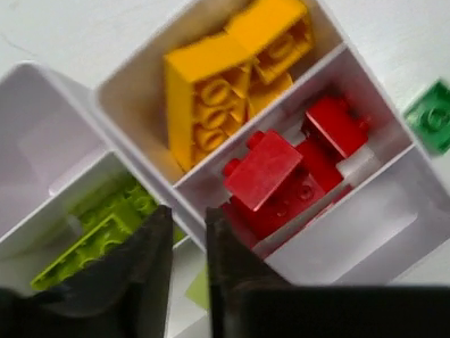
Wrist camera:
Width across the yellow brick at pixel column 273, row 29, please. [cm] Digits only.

3.1

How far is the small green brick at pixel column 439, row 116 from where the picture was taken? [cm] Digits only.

26.4

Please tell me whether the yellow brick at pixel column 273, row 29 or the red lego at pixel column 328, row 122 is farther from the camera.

red lego

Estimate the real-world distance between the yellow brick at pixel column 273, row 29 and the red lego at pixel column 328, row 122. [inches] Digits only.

2.4

